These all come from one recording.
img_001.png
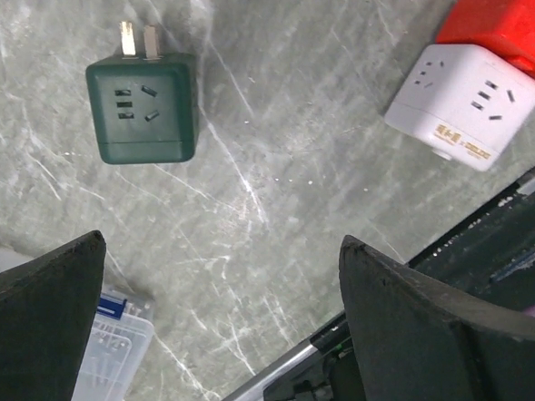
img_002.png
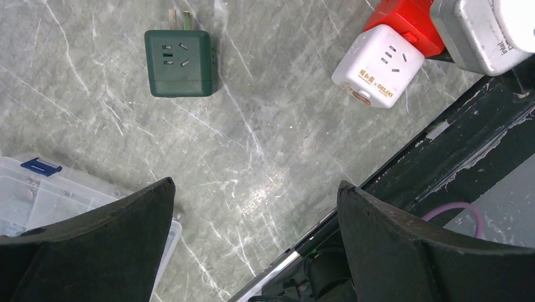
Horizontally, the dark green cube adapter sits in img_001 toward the left.
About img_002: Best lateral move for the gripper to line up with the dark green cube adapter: left.
